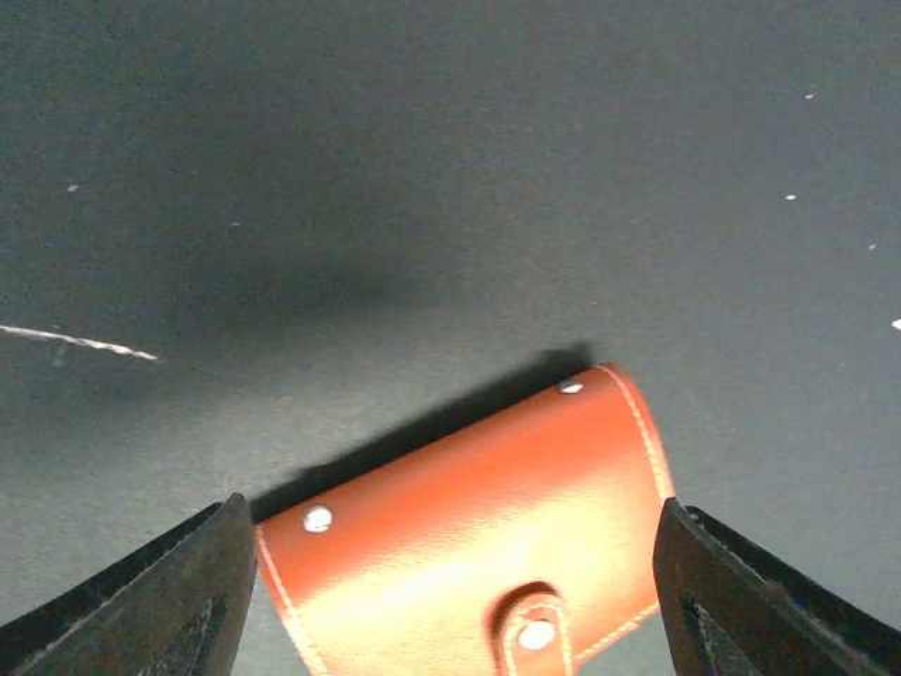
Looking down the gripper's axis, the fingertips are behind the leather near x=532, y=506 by 34 mm.
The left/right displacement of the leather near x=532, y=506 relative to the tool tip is 19 mm right.
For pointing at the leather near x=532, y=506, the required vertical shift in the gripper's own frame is down.
